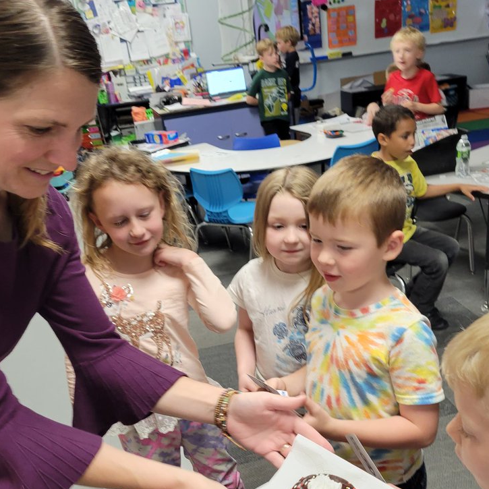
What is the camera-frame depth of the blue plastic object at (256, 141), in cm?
448.0
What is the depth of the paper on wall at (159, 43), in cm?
673.4
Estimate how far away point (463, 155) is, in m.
3.391
